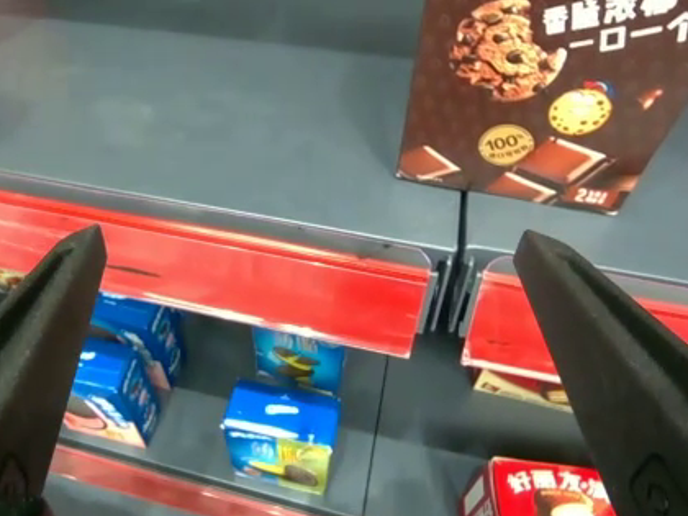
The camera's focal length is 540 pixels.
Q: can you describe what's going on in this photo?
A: it's a view of grey store shelves with red strips along their front edges. a brown box with cookies and chocolate pictured on it stands on the upper shelf, and blue boxes and a red box sit on the lower one. two dark gripper fingers reach in from the left and right sides.
Q: Tell me how far into the scene point [259, 90] sits, measured from the camera.
A: around 0.284 meters
Q: distance the cookie box at [557, 82] and point [259, 90]
A: around 0.153 meters
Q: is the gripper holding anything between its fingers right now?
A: no, there's nothing gripped between the fingers.
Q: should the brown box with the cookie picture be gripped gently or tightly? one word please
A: gently
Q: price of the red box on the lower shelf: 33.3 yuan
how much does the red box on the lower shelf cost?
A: the red box costs 33.3 yuan.
